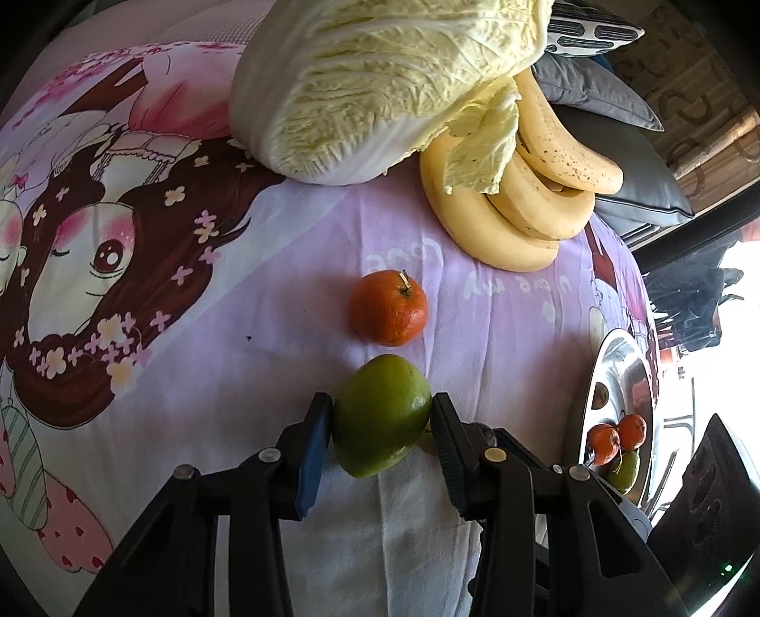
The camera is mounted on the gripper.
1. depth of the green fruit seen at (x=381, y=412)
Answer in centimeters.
10.6 cm.
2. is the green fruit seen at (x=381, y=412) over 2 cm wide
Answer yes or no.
Yes.
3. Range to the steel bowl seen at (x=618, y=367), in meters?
0.243 m.
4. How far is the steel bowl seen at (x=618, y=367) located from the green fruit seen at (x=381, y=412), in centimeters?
30.2 cm.
